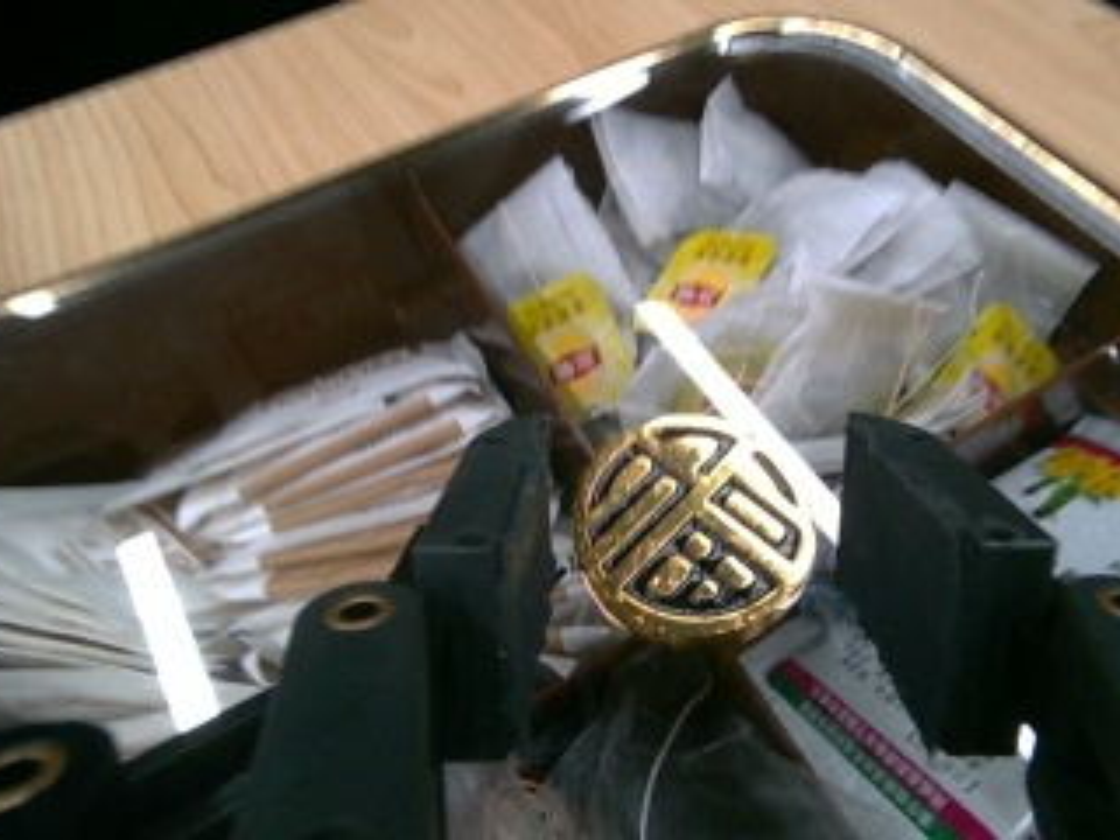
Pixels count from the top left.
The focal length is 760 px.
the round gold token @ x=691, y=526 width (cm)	3
